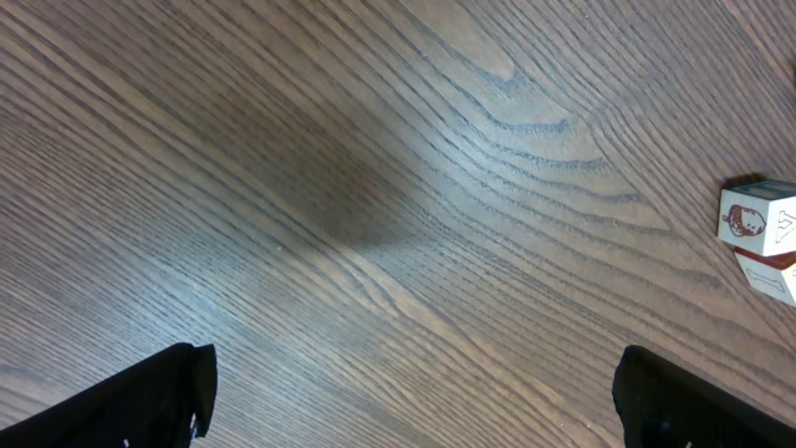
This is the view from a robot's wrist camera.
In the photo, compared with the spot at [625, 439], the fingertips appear higher.
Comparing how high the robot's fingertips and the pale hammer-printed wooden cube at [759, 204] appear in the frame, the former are lower.
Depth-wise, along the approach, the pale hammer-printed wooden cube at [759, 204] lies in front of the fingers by 0.120 meters.
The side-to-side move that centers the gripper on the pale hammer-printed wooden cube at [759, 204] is 0.186 meters to the right.
